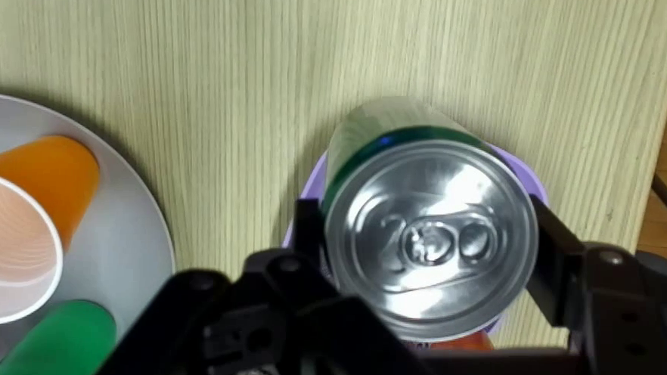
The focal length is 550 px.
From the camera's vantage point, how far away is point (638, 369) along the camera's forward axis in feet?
0.29

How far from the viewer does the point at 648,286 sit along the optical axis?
0.410ft

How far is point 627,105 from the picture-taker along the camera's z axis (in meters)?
0.42

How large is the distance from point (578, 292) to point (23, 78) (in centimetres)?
38.8

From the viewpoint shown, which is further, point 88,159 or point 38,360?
point 88,159

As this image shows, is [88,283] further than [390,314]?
Yes

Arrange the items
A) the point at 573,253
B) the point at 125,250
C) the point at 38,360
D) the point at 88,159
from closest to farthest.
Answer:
the point at 573,253
the point at 38,360
the point at 88,159
the point at 125,250

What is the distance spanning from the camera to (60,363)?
35.8 cm

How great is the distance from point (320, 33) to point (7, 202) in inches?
9.80

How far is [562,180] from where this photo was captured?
1.438 feet

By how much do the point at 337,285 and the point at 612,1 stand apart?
13.77 inches

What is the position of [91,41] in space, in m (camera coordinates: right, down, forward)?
(-0.168, -0.101, 0.377)

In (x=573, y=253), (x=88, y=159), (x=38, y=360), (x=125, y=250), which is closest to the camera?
(x=573, y=253)

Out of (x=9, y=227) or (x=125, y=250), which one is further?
(x=125, y=250)

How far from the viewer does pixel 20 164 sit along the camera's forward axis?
31.3 cm

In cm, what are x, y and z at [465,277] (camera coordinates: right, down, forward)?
(3.6, 2.4, 15.3)

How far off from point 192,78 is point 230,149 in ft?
0.19

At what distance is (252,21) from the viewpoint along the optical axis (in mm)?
381

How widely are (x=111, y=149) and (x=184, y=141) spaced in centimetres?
5.1

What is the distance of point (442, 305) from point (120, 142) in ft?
1.04

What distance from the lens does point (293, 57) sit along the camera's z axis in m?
0.39

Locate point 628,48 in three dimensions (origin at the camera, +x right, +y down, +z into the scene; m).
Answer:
(0.213, -0.101, 0.407)

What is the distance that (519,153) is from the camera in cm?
42.9
